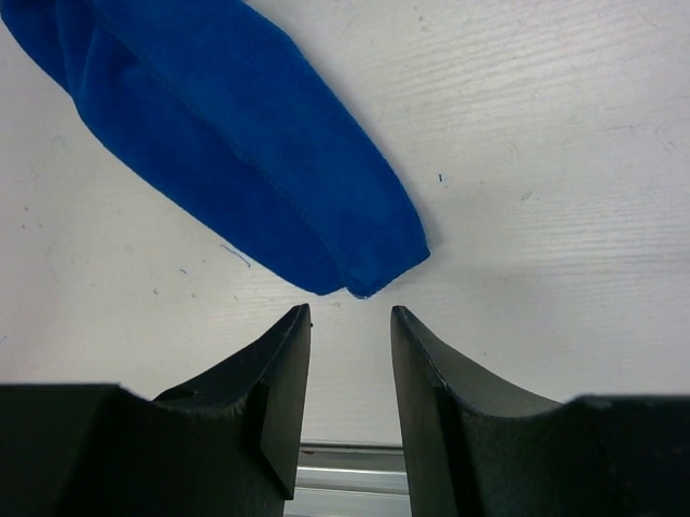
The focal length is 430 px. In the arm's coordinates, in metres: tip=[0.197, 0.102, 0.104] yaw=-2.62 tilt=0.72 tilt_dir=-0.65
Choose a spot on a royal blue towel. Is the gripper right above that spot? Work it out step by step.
Royal blue towel: at (197, 92)
Going straight down, the gripper lands at: (403, 264)
Error right in the image ≈ -0.112 m
Error up in the image ≈ 0.091 m
Image right, in the arm's axes = (cos(yaw), sin(yaw)) = (cos(-2.62), sin(-2.62)) = (-0.867, -0.498)
Image up, in the arm's axes = (-sin(yaw), cos(yaw)) = (0.498, -0.867)
Move = error right × image right + error up × image up = -0.112 × (-0.867, -0.498) + 0.091 × (0.498, -0.867) = (0.142, -0.023) m
New position = tip + move = (0.197, 0.102) + (0.142, -0.023) = (0.339, 0.079) m
Distance to move = √(0.142² + (-0.023)²) = 0.144 m
Lined up (within 0.02 m)? 0.144 ≥ 0.02, so no
